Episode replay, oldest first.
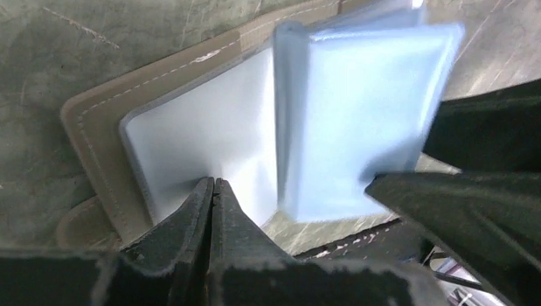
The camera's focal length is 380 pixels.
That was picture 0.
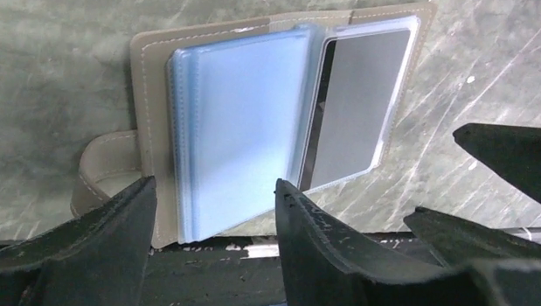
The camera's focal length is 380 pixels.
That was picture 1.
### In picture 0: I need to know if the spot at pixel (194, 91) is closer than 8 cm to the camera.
no

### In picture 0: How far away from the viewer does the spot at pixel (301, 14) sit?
13.7 cm

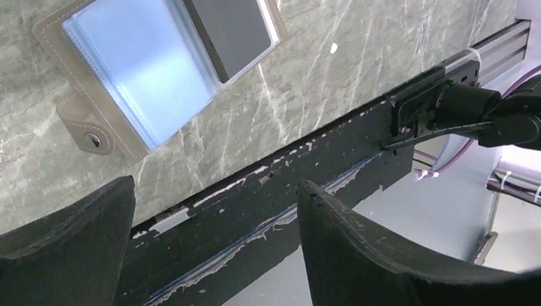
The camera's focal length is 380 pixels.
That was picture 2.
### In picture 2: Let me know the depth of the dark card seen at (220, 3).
24.6 cm

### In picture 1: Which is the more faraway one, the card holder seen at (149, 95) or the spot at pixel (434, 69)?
the spot at pixel (434, 69)

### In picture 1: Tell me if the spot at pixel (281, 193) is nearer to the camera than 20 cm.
yes

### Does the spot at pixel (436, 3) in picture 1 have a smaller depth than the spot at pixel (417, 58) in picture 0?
no

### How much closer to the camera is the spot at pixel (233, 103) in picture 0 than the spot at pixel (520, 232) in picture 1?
41.0 cm

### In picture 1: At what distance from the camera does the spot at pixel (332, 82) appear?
18.0 cm

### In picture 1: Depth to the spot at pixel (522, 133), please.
19.4 cm

